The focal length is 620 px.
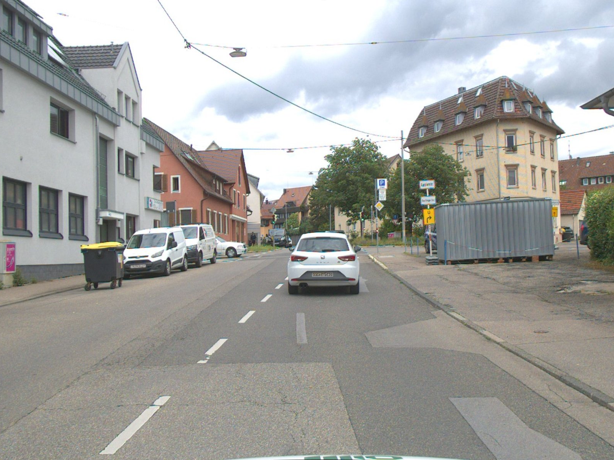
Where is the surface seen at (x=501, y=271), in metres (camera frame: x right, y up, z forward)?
(6.21, -1.26, 19.63)

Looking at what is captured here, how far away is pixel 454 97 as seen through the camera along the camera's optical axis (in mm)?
68909

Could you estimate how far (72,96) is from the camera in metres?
24.6

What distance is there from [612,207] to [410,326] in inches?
505

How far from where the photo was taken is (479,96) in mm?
62754

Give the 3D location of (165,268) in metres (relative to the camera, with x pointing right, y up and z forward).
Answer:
(-5.26, -1.38, 23.24)

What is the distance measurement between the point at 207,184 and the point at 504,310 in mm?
42098

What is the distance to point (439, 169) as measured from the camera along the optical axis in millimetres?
54901

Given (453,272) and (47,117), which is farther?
(47,117)

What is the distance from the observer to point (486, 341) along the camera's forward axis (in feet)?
28.4

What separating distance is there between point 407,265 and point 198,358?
56.9 ft

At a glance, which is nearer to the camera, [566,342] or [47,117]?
[566,342]

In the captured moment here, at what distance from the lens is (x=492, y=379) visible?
20.7 feet

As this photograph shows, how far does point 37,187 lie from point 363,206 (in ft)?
139

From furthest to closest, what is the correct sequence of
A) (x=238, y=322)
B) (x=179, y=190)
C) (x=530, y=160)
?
(x=530, y=160) > (x=179, y=190) > (x=238, y=322)

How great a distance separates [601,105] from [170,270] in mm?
16050

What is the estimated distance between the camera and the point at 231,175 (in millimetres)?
59045

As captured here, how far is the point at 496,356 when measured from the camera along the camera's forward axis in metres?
7.62

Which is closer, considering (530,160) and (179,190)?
(179,190)

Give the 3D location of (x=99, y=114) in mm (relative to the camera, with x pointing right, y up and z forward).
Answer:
(-9073, 4814, 27259)

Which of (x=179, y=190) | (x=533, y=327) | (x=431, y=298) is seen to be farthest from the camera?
(x=179, y=190)

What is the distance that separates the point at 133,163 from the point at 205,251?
23.3 feet

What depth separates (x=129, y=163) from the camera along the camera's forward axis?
107 ft
